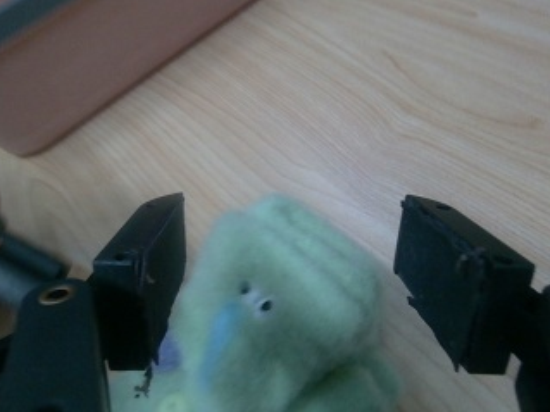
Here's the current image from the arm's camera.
Could you estimate how far the surface at <173, 71> is from the camera?
A) 276mm
B) 553mm
C) 69mm
D) 138mm

A

I'd like the distance from the camera to the surface at <466, 62>.
A) 424mm
B) 225mm

B

Find the distance between the surface at <240, 102> and the surface at <466, 62>.
A) 137mm
B) 221mm
C) 356mm
D) 85mm

A

Distance of the surface at <507, 164> from the lens?
A) 298mm
B) 116mm
C) 186mm
D) 73mm

C

If I'm looking through this camera, how far away is the surface at <240, 102>?
A) 1084mm
B) 515mm
C) 245mm
D) 116mm

C

Find the depth of the surface at <456, 61>.
A) 228mm
B) 858mm
C) 442mm

A

